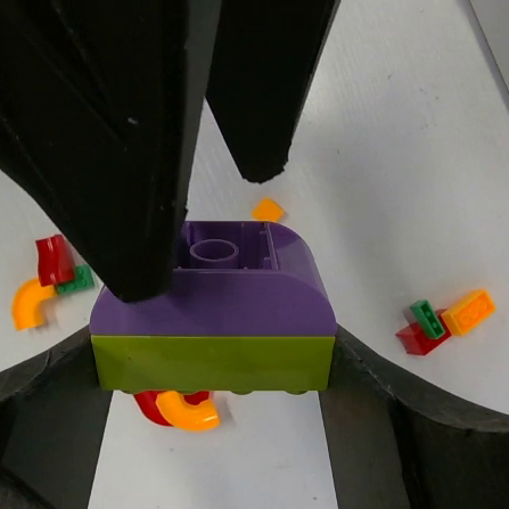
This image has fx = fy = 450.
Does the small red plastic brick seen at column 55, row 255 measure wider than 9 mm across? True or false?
true
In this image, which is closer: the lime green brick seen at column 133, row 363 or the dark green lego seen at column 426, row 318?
lime green brick
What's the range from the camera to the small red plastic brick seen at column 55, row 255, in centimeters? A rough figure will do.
30
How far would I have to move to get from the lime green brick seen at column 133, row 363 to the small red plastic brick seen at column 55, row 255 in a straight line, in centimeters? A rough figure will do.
20
